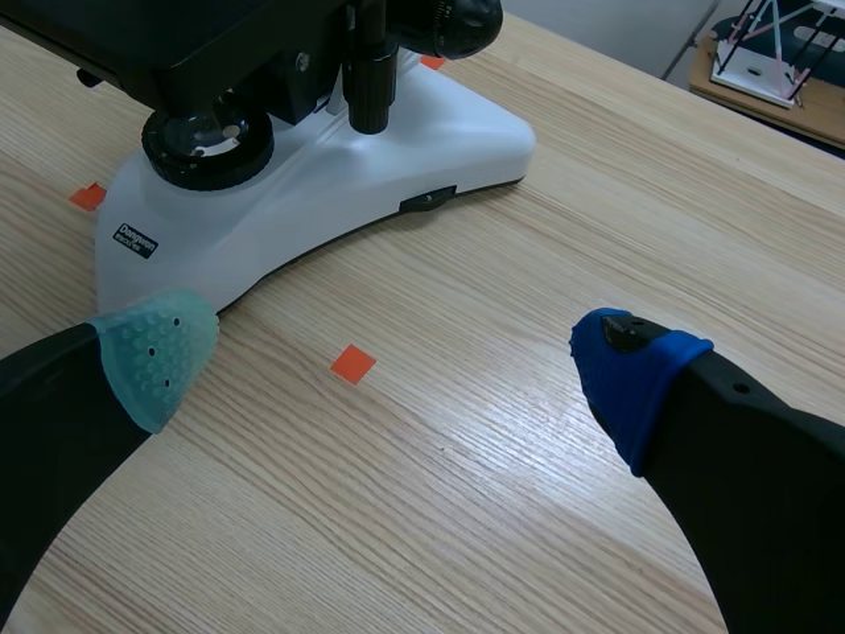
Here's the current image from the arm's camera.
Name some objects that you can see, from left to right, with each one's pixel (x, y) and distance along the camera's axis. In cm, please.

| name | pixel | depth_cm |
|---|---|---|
| orange tape square | [89, 198] | 34.0 |
| white and black microscope | [277, 131] | 28.4 |
| orange tape square | [353, 363] | 30.3 |

